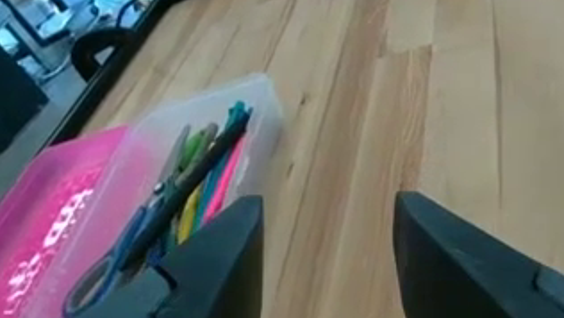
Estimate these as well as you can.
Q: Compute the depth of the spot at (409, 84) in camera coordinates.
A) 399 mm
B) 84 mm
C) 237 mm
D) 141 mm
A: A
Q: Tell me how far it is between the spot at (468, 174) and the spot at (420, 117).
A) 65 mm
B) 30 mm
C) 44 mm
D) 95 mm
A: A
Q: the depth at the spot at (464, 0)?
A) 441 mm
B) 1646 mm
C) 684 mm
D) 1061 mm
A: A
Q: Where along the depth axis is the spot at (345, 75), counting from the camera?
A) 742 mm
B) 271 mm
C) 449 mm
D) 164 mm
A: C
